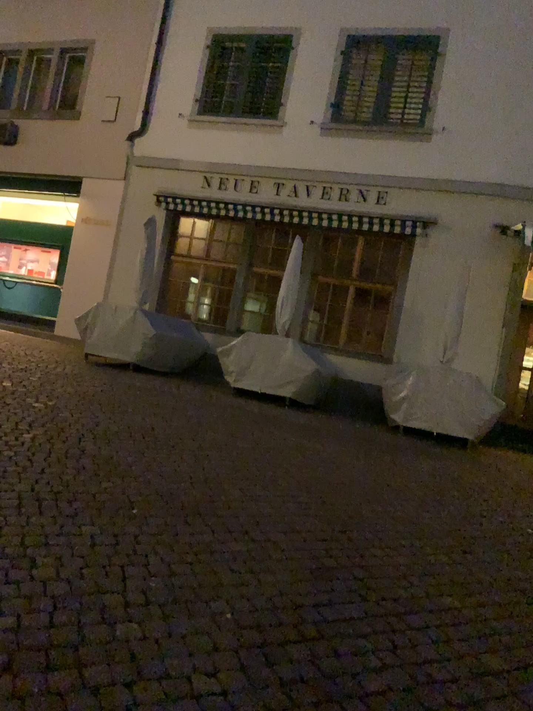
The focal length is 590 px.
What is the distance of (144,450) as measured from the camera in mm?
4516

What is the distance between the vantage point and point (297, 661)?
7.20 feet

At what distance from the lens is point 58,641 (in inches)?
80.4

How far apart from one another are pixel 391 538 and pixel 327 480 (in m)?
1.07

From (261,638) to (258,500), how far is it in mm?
1628

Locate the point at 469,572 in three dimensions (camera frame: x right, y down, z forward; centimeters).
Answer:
(114, 126, 331)

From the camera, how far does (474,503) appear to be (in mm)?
4723

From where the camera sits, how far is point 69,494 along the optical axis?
3.36 m

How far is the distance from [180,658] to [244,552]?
98cm

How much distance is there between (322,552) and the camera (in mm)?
3230

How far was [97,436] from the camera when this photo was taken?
459cm

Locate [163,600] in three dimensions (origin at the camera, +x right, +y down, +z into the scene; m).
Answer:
(-0.42, 1.05, 2.45)

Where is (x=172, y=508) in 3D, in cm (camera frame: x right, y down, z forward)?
(-55, 95, 349)

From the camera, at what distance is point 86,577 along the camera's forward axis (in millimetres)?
2504

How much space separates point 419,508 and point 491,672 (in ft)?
6.46

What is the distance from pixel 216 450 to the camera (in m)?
4.93
